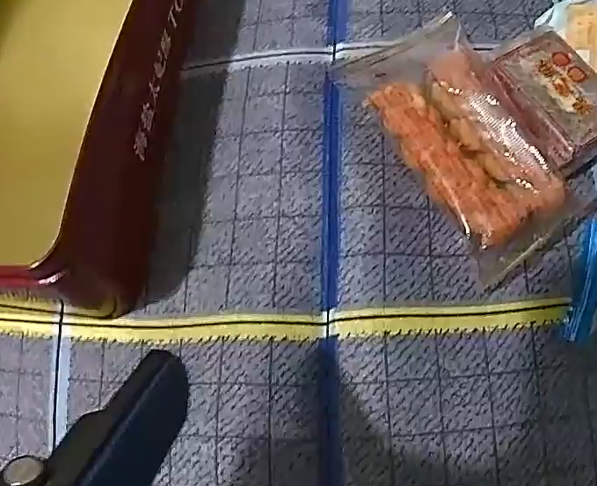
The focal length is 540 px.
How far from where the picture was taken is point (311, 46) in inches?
8.44

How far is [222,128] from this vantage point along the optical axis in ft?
0.679

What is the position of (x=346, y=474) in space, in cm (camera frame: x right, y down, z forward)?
(1.2, 7.1, 15.5)

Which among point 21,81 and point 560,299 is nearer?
point 560,299

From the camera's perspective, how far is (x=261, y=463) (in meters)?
0.160

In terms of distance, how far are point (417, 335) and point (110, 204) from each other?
0.349 feet

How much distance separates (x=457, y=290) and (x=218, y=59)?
5.38 inches

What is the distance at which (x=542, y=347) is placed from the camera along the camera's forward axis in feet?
0.523

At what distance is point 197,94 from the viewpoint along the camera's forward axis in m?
0.215

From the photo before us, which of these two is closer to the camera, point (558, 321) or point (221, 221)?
point (558, 321)

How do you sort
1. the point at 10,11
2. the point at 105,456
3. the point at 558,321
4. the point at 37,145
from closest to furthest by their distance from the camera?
the point at 105,456, the point at 558,321, the point at 37,145, the point at 10,11

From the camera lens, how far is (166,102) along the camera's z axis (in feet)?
0.678

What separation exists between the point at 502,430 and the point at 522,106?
0.361 ft

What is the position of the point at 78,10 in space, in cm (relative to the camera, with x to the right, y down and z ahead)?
(-12.1, -11.7, 25.1)

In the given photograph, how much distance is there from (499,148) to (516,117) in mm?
15

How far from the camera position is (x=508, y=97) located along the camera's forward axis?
176 mm

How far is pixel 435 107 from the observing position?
0.179m

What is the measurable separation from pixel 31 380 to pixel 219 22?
0.169m

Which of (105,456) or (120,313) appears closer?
(105,456)

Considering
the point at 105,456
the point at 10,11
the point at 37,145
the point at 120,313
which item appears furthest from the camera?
the point at 10,11

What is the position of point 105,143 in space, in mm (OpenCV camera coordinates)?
(-62, -30, 163)

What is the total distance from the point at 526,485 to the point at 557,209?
0.090m

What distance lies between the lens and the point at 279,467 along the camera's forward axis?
15.9 centimetres
